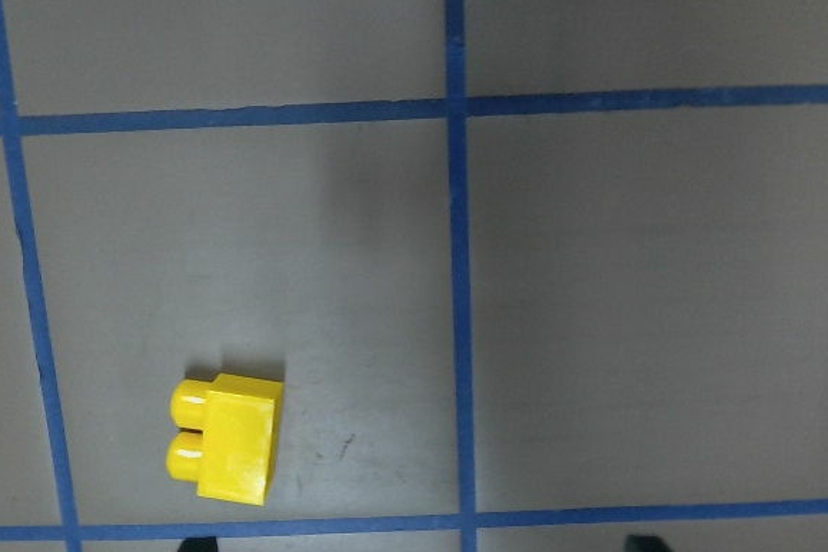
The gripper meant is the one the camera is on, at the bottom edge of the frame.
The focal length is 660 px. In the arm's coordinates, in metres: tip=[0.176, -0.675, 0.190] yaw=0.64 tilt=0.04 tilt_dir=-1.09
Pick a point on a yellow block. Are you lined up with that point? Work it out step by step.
Yellow block: at (225, 416)
Where the gripper would land: (401, 358)
Error right in the image ≈ -0.094 m
Error up in the image ≈ -0.025 m
Image right, in the arm's axes = (cos(yaw), sin(yaw)) = (cos(0.64), sin(0.64)) = (0.802, 0.597)
Image up, in the arm's axes = (-sin(yaw), cos(yaw)) = (-0.597, 0.802)
Move = error right × image right + error up × image up = -0.094 × (0.802, 0.597) + (-0.025) × (-0.597, 0.802) = (-0.060, -0.076) m
Target = tip + move = (0.176, -0.675) + (-0.060, -0.076) = (0.116, -0.751) m
Length of the move = √((-0.060)² + (-0.076)²) = 0.097 m
Lined up (within 0.02 m)? 0.097 ≥ 0.02, so no
